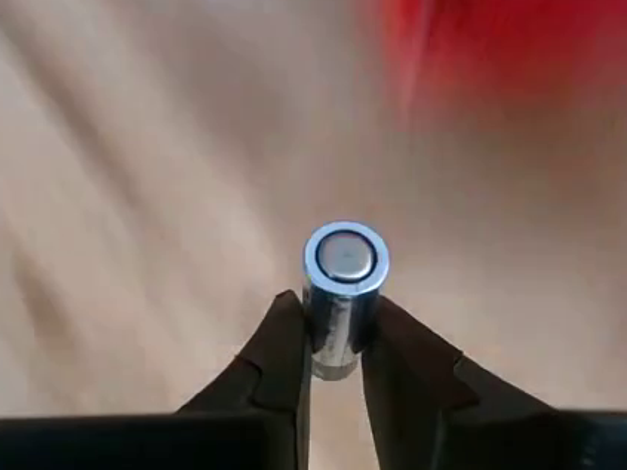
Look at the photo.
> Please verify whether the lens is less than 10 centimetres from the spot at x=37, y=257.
No
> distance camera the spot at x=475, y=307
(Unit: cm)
Roughly 17.9 centimetres
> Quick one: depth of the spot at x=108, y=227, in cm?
Roughly 19.9 centimetres
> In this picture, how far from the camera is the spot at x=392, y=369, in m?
Roughly 0.079 metres
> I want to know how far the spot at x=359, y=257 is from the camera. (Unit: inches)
Roughly 3.0 inches
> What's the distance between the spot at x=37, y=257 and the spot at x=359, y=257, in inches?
Roughly 7.2 inches
